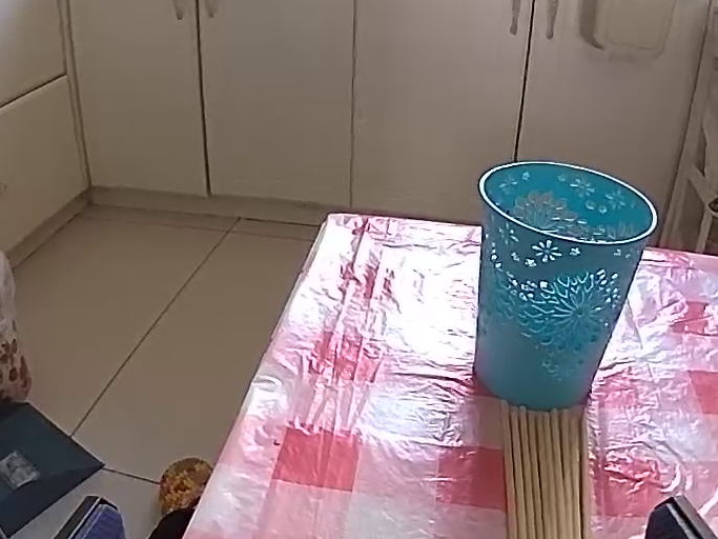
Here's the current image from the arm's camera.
Q1. Facing the same way as the lens, would the blue cut-out basket at [557, 308] be off to your left or right?
A1. right

Q2. Would cropping away the right half of this picture keep the blue cut-out basket at [557, 308] in view?
A2. no

